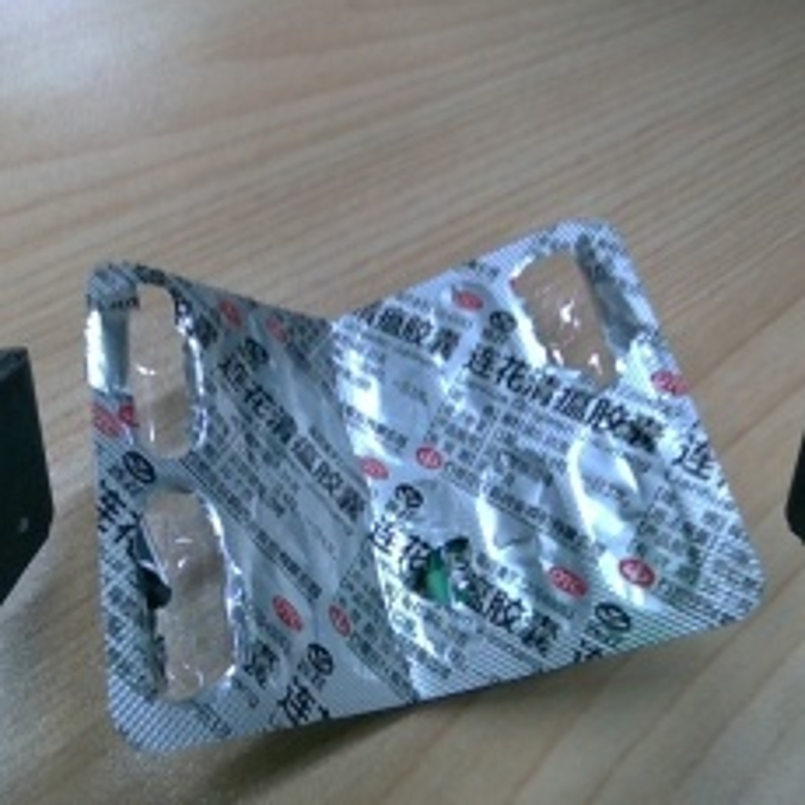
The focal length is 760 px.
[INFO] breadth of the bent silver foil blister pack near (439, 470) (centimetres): 7.1
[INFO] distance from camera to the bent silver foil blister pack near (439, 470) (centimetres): 10.6
